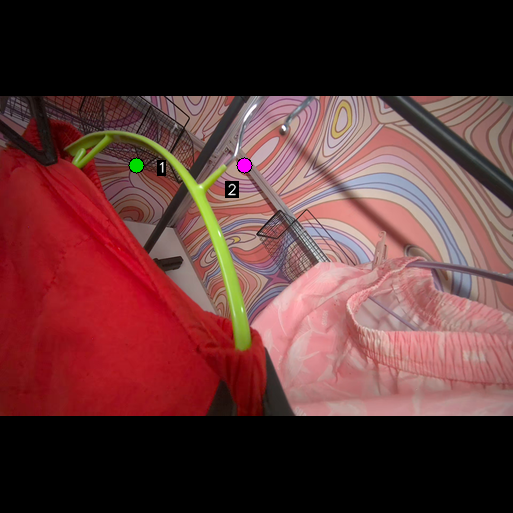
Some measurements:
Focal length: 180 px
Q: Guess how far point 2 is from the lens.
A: Looks like 0.701 m.
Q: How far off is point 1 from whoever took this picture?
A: It's 0.625 m away.
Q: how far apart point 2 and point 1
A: That's roughly 0.382 m.
